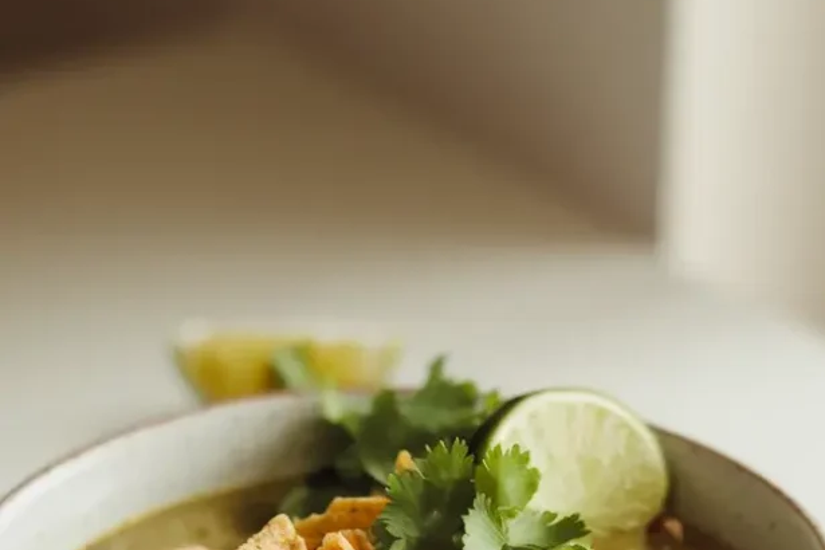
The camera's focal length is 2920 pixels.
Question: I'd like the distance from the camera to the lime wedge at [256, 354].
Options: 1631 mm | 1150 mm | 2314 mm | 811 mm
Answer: 811 mm

